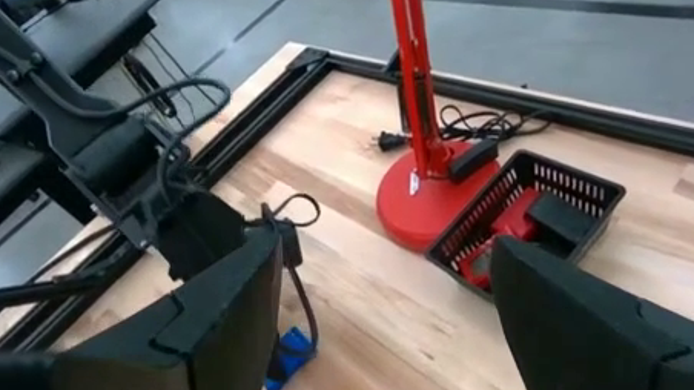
Seen from the camera, the point at (622, 105) lies at a depth of 168 cm.
Along the camera's viewing axis, the point at (659, 9) is 191 cm out.
The depth of the point at (673, 108) is 159 cm.
Along the camera's viewing axis, the point at (456, 5) is 252 cm out.
The point at (622, 105) and the point at (172, 330) sit about 191 cm from each other.
